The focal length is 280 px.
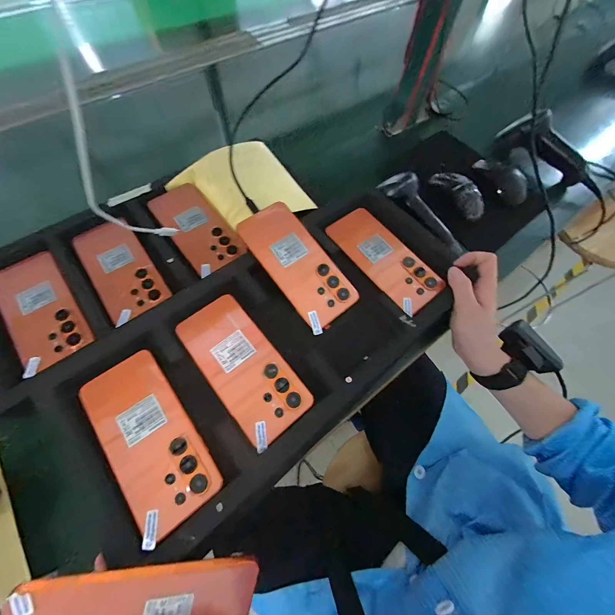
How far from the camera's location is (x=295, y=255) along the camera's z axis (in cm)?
36.0

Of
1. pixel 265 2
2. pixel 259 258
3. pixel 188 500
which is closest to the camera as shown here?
pixel 188 500

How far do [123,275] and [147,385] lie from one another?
0.578ft

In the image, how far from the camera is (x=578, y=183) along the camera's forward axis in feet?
1.59

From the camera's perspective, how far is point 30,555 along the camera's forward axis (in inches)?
10.80

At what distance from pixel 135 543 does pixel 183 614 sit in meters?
0.07

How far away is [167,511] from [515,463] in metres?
0.49

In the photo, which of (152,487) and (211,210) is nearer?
(152,487)

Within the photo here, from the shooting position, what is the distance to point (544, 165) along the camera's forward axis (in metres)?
0.52

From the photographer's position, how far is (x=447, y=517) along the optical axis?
37.7cm

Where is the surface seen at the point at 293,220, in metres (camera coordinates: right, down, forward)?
(-0.018, -0.117, 0.373)

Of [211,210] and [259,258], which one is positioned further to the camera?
[211,210]

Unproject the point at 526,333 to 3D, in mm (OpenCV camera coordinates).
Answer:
(274, 32, 351)

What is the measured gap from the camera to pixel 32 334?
13.36 inches

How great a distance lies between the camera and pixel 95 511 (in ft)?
0.86

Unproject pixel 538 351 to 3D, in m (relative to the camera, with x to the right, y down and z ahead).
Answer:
(0.284, 0.055, 0.343)

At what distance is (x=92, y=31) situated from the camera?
1.00m

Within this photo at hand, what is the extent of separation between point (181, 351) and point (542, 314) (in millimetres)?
1444

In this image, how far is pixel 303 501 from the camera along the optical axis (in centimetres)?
53.4

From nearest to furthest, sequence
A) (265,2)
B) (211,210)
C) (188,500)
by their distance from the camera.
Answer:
(188,500), (211,210), (265,2)

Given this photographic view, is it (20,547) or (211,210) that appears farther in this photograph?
(211,210)

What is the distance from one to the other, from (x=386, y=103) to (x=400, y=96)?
4.0cm

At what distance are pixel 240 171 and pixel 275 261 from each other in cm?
18.7
